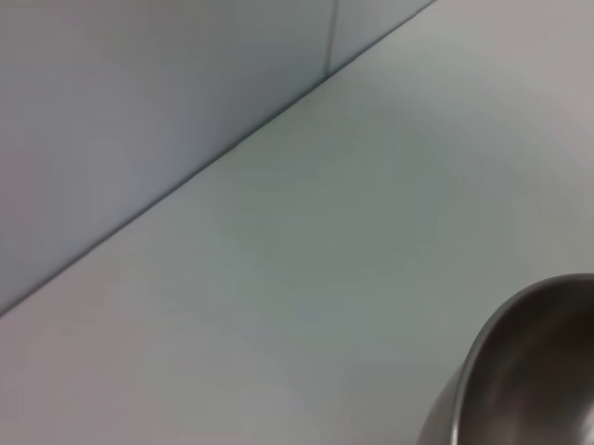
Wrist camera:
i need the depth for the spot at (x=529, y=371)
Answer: About 11.8 inches
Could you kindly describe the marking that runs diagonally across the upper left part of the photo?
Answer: A thin, dark straight line
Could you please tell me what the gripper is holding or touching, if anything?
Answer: No gripper fingers are in view, so I can't see it holding or touching anything.
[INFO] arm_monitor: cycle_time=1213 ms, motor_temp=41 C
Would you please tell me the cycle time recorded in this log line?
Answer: 1213 ms
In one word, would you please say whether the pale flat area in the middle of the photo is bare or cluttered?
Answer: Bare
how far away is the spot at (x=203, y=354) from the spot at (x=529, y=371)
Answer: About 7.1 inches
